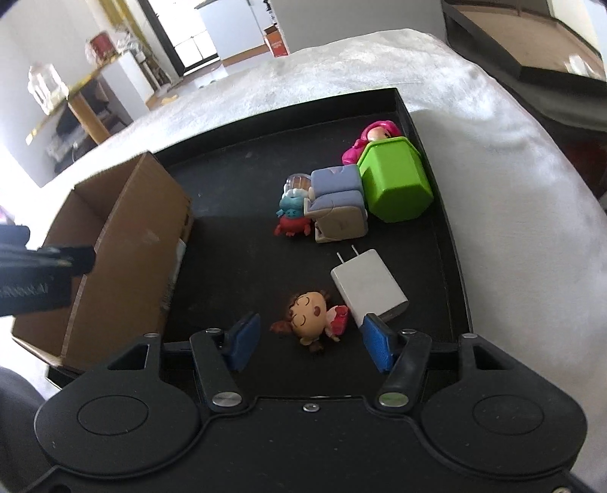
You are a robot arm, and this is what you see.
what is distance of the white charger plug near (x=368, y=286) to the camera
Its depth is about 17 cm.
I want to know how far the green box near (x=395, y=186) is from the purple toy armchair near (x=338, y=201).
4 cm
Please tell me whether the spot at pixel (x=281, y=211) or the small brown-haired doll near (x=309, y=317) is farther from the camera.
The more distant is the spot at pixel (x=281, y=211).
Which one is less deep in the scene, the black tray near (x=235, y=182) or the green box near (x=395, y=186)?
The green box is closer to the camera.
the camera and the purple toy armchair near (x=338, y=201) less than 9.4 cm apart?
nope
